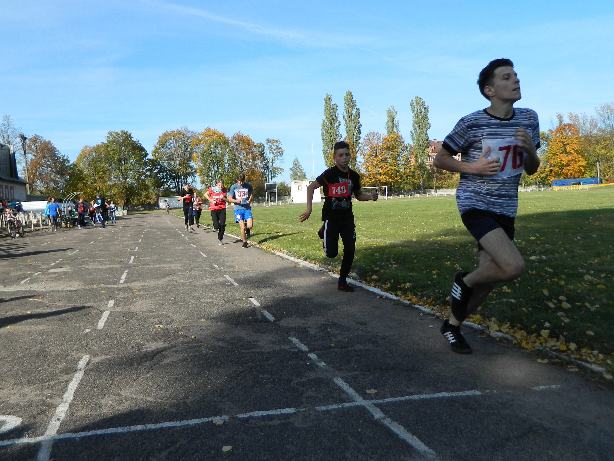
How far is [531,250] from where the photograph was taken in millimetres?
10982

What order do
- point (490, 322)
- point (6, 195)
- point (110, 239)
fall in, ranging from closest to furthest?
point (490, 322), point (110, 239), point (6, 195)

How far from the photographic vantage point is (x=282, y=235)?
1954 cm

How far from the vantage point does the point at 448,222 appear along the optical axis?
2093cm

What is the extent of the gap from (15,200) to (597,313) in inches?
2151

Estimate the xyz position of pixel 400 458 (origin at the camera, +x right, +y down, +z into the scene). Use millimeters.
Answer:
(519, 1275, 3024)

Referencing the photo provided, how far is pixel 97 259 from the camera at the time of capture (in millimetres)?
14256

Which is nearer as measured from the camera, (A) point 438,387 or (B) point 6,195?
(A) point 438,387

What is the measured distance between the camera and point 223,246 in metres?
16.7

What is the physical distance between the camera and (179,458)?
10.0ft

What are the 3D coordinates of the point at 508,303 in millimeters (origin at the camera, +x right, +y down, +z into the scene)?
(2405, 870, 6464)

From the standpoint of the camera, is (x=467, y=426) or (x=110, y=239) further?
(x=110, y=239)

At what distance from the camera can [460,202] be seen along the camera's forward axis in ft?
15.4

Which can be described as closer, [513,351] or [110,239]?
[513,351]

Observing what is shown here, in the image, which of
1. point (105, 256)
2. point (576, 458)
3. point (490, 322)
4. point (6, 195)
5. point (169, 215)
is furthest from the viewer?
point (169, 215)

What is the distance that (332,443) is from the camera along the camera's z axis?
3.21 meters

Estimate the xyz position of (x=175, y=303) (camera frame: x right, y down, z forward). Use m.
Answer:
(-1.91, 1.05, 7.71)

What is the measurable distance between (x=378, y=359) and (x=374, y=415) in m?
1.22

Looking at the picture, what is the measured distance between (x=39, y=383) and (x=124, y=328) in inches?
73.1

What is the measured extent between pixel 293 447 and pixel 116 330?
3.63 m

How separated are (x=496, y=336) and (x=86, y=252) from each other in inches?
547

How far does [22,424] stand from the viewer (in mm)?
3554

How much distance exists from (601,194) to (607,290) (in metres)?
46.5
